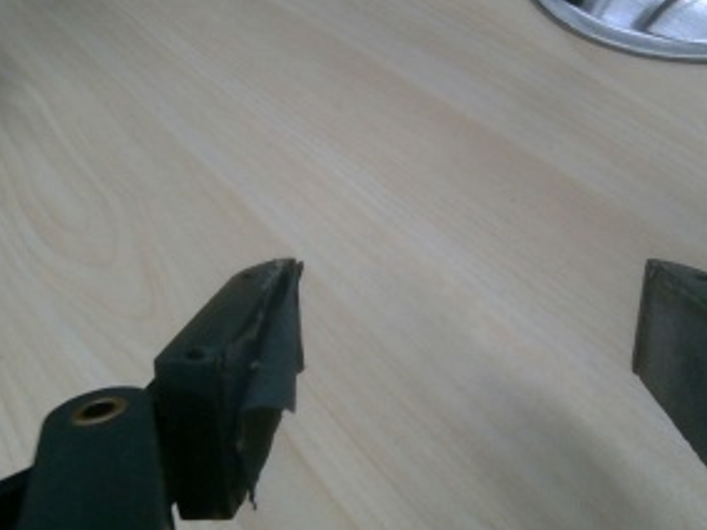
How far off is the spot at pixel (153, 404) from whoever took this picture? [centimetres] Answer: roughly 6.9 cm
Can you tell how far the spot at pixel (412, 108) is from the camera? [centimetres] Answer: roughly 20.2 cm
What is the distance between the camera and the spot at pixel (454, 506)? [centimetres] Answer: roughly 12.8 cm
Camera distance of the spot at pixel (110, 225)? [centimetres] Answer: roughly 20.7 cm
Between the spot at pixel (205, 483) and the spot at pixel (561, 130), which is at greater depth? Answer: the spot at pixel (561, 130)
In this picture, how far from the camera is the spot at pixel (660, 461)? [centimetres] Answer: roughly 12.0 cm
